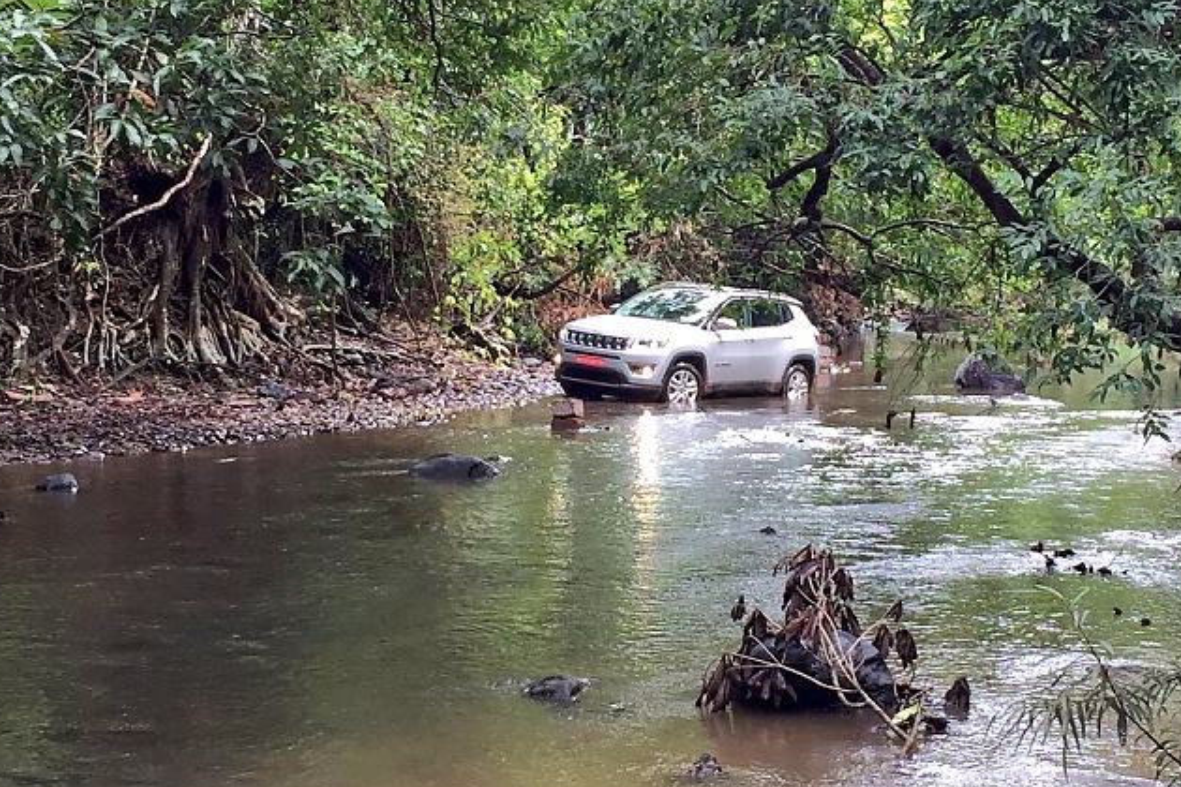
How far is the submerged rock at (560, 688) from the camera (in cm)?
689.5
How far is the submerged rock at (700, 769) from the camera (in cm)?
598.4
